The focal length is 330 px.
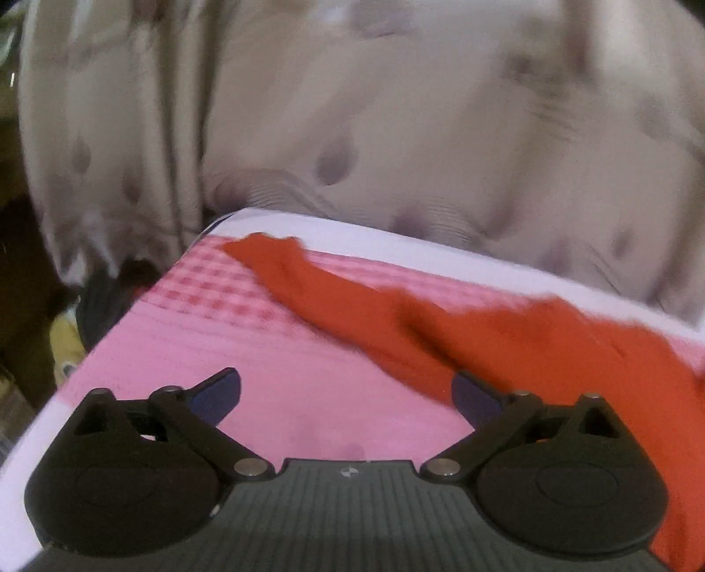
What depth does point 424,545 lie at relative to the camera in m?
0.040

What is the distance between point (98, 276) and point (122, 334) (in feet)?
1.774

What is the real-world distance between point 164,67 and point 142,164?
16.0cm

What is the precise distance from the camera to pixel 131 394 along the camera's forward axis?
6.42 inches

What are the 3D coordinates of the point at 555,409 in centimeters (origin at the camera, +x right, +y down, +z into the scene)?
(6.2, 3.5, 8.0)

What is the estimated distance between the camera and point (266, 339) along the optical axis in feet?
0.760

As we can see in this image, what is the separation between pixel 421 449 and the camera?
0.577ft

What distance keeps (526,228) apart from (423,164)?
19.0 cm

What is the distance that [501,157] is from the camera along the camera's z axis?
40.1 cm

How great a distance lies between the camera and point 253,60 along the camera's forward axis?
34.4 centimetres

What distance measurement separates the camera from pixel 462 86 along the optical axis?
35.9 centimetres

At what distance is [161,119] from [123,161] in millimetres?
145

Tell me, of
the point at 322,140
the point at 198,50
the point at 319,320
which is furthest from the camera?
the point at 322,140

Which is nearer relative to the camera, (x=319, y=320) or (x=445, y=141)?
(x=319, y=320)

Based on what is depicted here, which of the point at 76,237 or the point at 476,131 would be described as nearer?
the point at 476,131

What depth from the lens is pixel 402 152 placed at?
17.01 inches

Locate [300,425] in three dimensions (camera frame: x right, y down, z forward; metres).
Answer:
(-0.028, 0.077, 0.178)

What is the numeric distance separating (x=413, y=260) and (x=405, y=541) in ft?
1.126

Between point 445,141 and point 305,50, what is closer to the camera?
point 305,50

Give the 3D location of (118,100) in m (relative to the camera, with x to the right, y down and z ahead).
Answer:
(-0.377, -0.315, 0.365)

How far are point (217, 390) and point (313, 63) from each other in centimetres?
42.8

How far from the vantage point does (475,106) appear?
371mm

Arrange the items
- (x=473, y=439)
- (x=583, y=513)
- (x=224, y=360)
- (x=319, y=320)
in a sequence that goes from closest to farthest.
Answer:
(x=583, y=513), (x=473, y=439), (x=224, y=360), (x=319, y=320)
